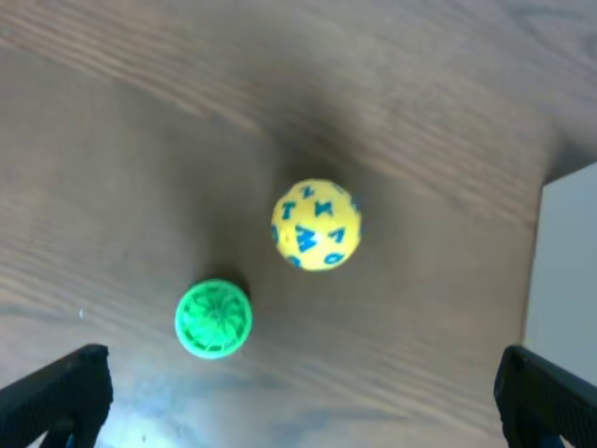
3D dist the spot at (121, 105) to the yellow ball at (315, 224): 0.191 m.
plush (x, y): Not in frame.
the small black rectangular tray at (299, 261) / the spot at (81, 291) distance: Not in frame.
the spot at (557, 98) compared to the spot at (305, 285), nearer: The spot at (305, 285).
